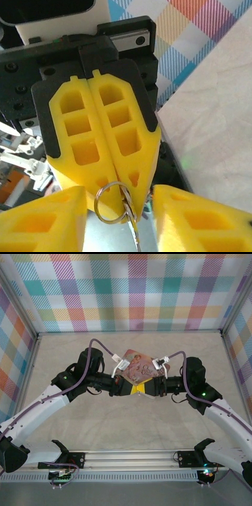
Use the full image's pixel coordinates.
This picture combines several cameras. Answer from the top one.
end effector tip to the key at pixel (132, 219) distance: 1.0 centimetres.
